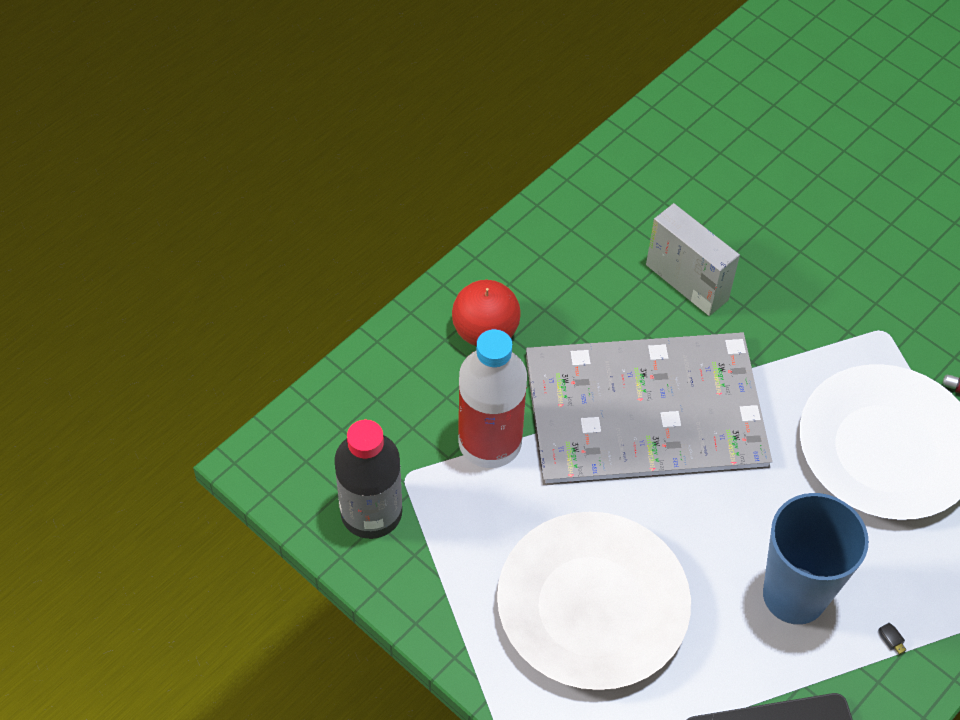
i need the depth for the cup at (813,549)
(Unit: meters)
Approximately 1.40 metres
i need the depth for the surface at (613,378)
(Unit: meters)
Approximately 1.53 metres
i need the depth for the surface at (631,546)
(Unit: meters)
Approximately 1.43 metres
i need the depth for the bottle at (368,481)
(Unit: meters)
Approximately 1.36 metres
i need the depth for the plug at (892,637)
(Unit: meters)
Approximately 1.39 metres
